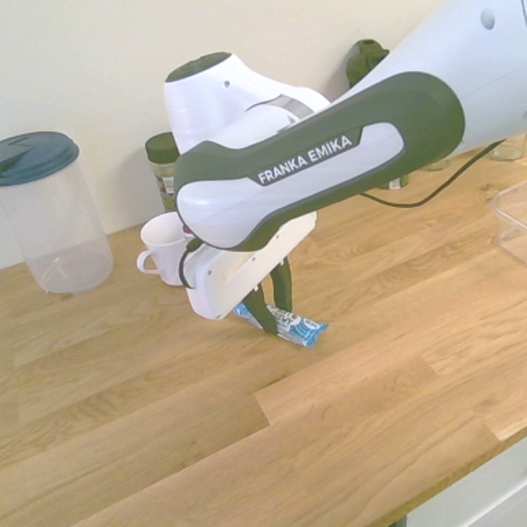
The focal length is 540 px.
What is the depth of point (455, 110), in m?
0.32
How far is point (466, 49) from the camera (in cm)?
31.2
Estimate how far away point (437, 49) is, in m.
0.32
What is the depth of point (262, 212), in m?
0.41
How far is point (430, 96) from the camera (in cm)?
31.3
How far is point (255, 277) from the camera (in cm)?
61.8
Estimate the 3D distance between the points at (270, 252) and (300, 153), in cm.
28.3
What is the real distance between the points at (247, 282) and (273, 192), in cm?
24.0
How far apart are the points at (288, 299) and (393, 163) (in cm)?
38.7
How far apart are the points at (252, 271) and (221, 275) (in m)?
0.05
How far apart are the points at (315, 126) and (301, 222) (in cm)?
32.4
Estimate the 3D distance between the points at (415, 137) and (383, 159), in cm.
2.7
